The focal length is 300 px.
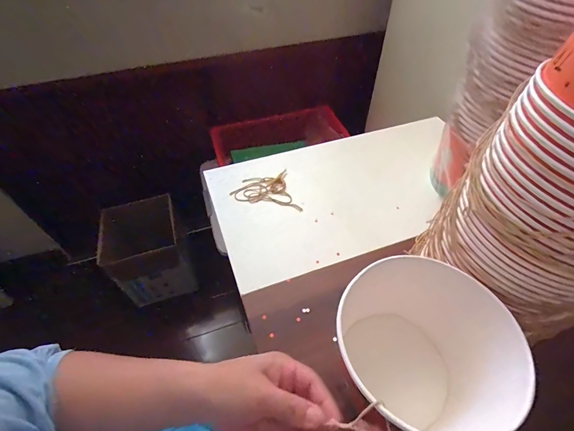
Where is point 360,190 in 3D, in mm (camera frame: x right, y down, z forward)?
(139, -47, 578)

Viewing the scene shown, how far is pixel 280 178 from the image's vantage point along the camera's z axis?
22.84 inches

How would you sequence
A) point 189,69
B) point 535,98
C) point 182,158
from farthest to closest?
point 182,158 → point 189,69 → point 535,98

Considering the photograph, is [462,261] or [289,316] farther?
[289,316]

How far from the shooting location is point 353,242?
1.653 feet

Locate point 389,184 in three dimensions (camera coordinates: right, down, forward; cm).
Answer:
(20.3, -6.1, 60.0)

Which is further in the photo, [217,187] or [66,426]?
[217,187]

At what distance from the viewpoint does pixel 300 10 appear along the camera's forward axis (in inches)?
40.75

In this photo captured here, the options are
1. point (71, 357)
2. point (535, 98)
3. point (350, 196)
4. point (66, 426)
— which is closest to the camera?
point (535, 98)

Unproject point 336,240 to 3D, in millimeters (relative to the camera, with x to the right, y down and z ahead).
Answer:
(82, 42, 504)

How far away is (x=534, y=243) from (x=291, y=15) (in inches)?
42.55

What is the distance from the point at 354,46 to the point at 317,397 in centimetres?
112.8

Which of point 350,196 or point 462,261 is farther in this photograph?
point 350,196

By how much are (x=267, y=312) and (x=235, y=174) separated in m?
0.284

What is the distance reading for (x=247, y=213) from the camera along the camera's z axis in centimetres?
53.4

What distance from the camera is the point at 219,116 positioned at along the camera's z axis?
1025mm

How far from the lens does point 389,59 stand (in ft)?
3.420

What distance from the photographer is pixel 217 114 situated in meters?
1.016

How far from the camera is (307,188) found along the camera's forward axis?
0.582 metres

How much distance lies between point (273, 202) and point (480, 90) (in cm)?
36.1

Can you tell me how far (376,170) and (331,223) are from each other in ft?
0.599

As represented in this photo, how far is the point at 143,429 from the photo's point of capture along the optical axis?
0.935 feet

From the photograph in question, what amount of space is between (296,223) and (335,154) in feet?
0.663
